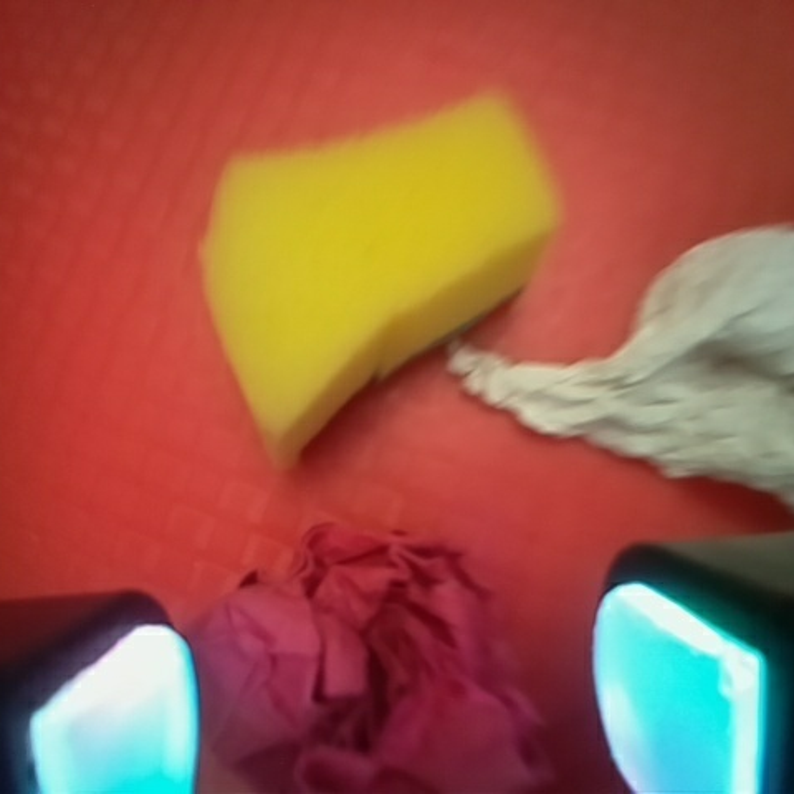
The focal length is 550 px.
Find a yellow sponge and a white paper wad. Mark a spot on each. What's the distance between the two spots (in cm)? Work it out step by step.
Yellow sponge: at (376, 265), depth ≈ 7.7 cm
White paper wad: at (789, 389), depth ≈ 9.4 cm
Difference across the image ≈ 7.5 cm
Depth difference = 9.4 - 7.7 = 1.7 cm
Total distance = √(difference across the image² + depth difference²) = √(7.5² + 1.7²) = 7.7 cm
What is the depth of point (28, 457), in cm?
10.8
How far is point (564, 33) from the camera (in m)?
0.116
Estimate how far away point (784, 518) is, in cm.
10.0
